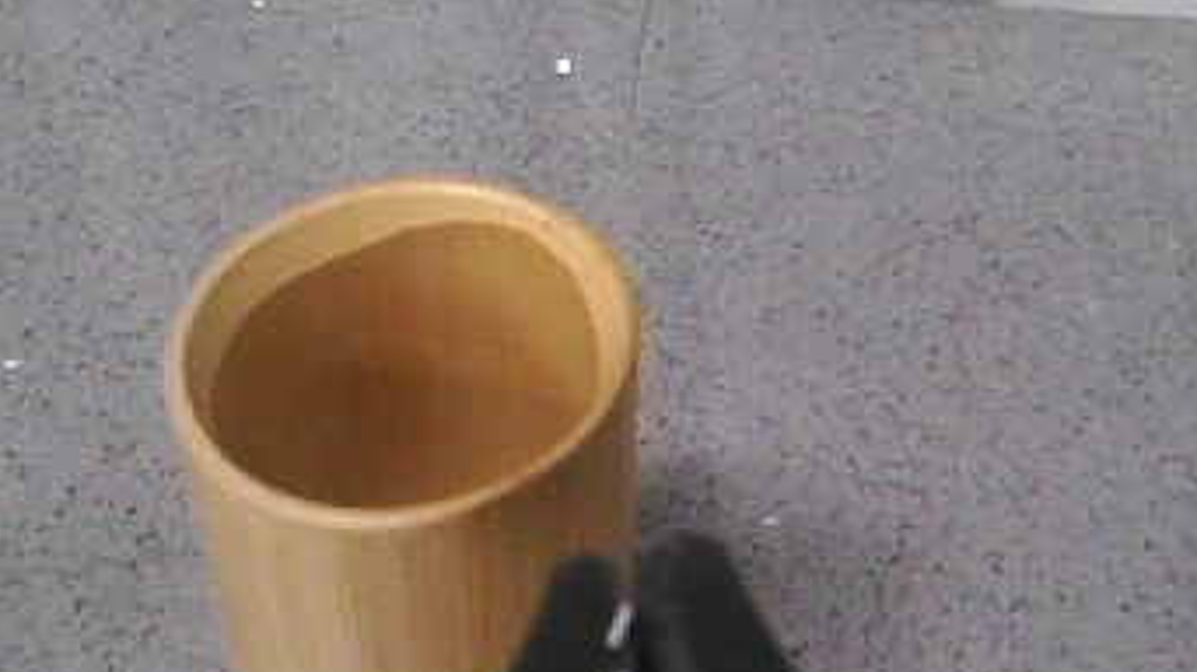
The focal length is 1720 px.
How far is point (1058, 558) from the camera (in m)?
0.420
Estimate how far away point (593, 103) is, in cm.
54.9
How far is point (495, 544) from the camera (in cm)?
26.9
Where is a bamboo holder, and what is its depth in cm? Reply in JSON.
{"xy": [404, 362], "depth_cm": 34.2}
